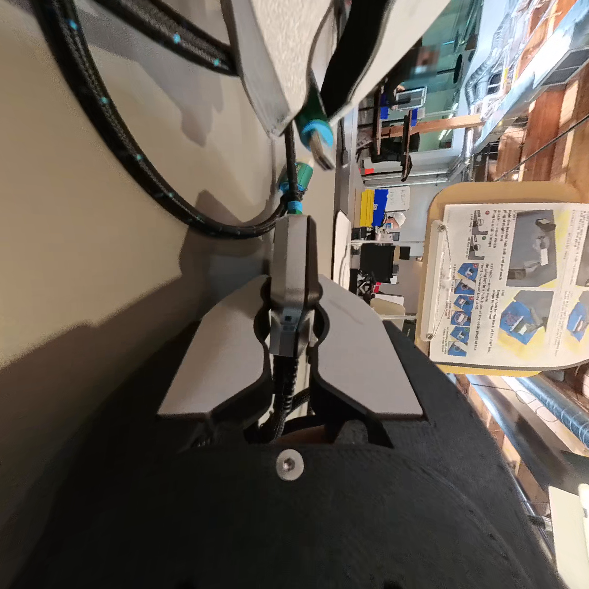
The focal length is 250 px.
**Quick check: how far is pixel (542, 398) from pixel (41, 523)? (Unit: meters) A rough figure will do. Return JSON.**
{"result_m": 4.0}

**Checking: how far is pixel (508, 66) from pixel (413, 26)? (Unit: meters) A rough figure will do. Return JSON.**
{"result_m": 7.5}

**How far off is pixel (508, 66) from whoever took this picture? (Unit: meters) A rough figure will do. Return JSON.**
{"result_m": 4.7}

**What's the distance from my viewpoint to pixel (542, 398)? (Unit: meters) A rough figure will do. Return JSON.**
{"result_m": 2.7}

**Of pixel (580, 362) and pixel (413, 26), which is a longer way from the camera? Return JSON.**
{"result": "pixel (580, 362)"}

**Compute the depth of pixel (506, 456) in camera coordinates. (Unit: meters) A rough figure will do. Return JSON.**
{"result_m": 4.1}

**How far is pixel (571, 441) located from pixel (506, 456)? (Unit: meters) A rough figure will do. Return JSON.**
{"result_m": 2.0}

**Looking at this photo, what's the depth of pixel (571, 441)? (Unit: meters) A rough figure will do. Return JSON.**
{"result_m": 2.6}

